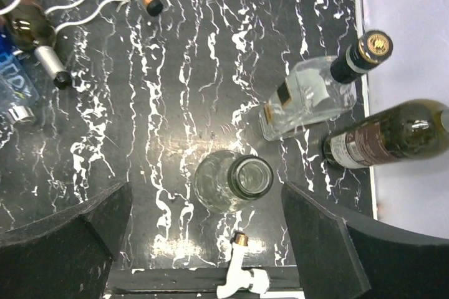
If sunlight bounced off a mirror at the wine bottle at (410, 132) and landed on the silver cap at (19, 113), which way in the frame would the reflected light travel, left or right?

left

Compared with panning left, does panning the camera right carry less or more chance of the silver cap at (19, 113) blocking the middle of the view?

less

